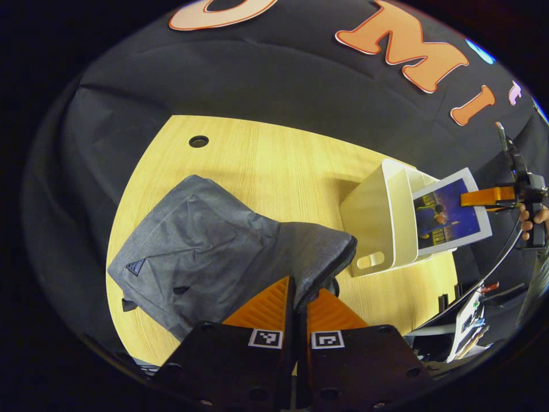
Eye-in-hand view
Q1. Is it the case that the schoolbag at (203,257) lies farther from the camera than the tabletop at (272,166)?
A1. No.

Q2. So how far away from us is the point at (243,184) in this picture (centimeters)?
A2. Approx. 44.0 centimeters.

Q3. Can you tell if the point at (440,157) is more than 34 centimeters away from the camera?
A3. Yes.

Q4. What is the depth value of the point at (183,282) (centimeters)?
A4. Approx. 26.8 centimeters.

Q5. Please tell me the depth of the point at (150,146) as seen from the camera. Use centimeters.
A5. Approx. 43.2 centimeters.

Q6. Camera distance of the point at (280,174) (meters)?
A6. Approx. 0.486 meters.

